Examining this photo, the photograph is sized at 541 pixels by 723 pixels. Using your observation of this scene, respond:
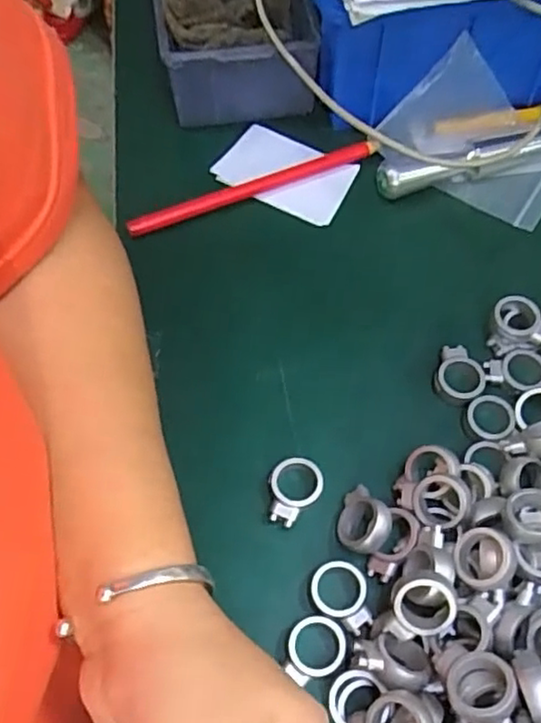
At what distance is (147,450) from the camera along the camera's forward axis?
247 mm

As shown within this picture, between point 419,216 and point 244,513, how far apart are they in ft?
0.707

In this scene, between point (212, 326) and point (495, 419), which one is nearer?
point (495, 419)

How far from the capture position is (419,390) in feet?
1.121

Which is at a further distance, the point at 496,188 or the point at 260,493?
the point at 496,188

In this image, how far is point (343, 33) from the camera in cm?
39.1

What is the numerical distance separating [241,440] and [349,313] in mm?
98

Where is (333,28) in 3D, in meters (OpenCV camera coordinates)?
(0.038, -0.187, 0.388)

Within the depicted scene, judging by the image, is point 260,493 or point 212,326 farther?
point 212,326

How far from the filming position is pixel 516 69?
413 millimetres

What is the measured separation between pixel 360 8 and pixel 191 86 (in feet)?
0.419

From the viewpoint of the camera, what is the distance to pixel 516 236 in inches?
15.55

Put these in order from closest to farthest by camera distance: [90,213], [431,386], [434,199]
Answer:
[90,213] < [431,386] < [434,199]

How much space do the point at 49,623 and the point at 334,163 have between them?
0.317m

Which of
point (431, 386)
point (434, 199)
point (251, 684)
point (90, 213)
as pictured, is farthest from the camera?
point (434, 199)

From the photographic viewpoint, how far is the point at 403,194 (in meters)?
0.406

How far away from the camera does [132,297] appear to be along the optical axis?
29.1 centimetres

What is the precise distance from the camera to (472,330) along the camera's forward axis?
13.91 inches

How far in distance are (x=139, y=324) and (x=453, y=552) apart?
0.169 metres

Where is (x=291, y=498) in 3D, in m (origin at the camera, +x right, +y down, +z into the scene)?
(0.011, 0.068, 0.307)

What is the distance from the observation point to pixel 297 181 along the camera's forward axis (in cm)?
41.9

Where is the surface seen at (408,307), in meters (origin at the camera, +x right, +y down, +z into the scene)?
(0.079, -0.029, 0.361)

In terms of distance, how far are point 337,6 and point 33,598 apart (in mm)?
332
